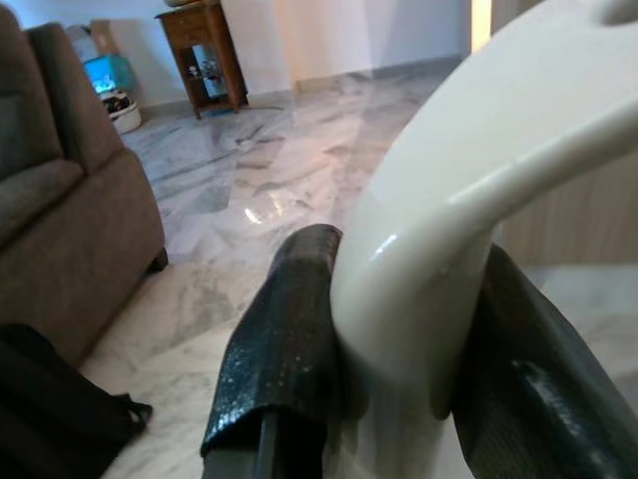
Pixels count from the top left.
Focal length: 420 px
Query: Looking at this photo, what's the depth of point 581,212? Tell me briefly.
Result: Looks like 0.995 m.
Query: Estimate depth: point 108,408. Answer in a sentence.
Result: Point 108,408 sits about 0.945 m away.
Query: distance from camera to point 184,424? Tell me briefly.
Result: About 0.975 m.
